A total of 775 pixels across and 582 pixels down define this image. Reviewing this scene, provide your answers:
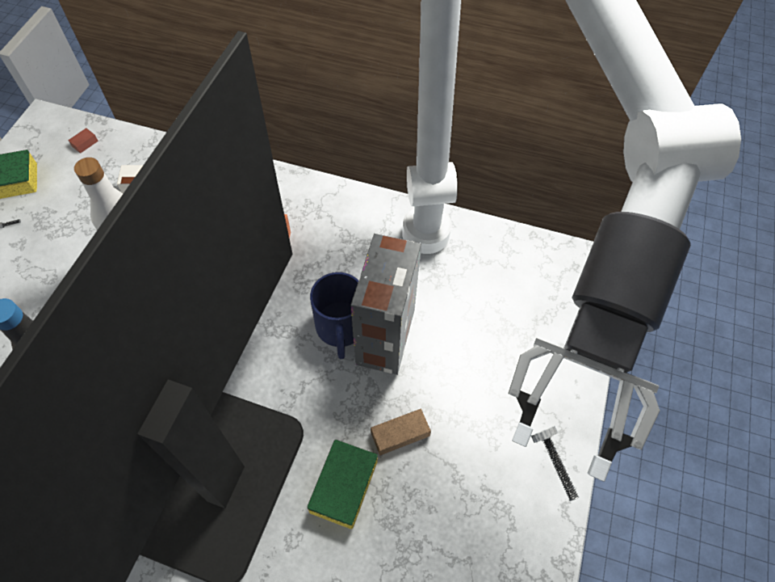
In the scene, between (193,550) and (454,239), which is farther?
(454,239)

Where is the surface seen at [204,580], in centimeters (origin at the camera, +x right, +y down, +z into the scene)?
(-21.5, 34.1, 76.5)

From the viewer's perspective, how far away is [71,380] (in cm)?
45.8

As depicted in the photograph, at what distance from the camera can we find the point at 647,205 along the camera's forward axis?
474mm

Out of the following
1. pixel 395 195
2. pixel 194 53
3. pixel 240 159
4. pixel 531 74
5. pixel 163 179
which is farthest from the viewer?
pixel 194 53

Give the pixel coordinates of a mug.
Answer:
(334,304)

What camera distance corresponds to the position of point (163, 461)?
65.0cm

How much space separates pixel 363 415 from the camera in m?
0.877

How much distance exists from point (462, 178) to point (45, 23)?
152.4 cm

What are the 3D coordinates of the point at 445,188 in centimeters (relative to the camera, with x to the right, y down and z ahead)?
(7.9, -14.1, 89.4)

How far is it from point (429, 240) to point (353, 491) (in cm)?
38.5

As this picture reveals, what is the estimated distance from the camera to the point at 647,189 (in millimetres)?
478

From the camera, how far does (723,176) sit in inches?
19.39

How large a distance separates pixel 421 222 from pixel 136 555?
56.9cm

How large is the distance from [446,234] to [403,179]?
34.2 cm

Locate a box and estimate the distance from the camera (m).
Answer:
(385, 302), 0.764 m

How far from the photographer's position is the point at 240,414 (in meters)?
0.866

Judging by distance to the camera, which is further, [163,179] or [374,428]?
[374,428]

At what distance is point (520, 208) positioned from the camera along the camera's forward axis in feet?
4.134
